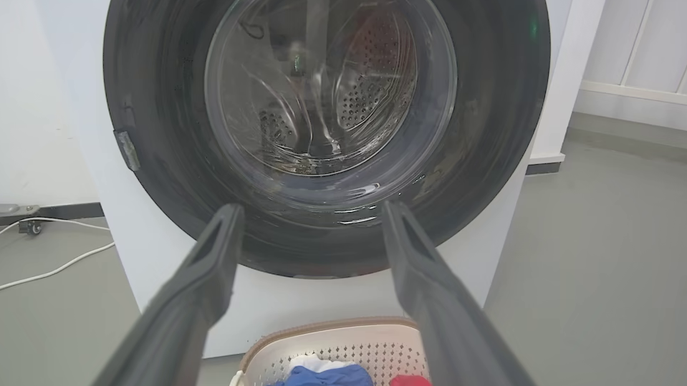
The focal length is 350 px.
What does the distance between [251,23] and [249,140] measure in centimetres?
14.2

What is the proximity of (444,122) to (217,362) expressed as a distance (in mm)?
572

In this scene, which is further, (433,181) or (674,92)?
(674,92)

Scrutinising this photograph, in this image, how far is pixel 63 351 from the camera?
65.5cm

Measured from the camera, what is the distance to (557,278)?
85.3 centimetres

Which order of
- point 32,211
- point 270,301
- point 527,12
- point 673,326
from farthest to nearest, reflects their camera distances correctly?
point 32,211, point 673,326, point 270,301, point 527,12

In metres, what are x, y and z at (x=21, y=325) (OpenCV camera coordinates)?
(-0.695, 0.287, 0.703)

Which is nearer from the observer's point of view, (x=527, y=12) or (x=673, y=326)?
(x=527, y=12)

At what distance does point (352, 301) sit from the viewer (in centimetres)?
61.2

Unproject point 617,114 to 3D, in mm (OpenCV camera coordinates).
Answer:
(1369, -392, 1768)

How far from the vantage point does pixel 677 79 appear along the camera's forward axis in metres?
1.56

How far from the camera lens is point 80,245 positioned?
938 mm

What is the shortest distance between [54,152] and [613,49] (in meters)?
2.27

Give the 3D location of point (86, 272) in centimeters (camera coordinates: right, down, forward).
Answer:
(-65.1, 20.2, 84.9)

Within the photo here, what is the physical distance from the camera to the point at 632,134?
5.171 feet

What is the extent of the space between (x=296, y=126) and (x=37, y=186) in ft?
3.22

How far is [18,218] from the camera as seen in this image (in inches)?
38.26

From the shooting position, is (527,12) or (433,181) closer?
(527,12)

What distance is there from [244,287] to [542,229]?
34.40 inches

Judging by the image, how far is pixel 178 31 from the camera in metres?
0.35

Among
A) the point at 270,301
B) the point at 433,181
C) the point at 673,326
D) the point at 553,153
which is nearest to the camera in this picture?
the point at 433,181

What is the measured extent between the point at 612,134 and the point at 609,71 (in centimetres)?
36.2

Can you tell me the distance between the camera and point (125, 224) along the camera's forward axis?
1.503 ft
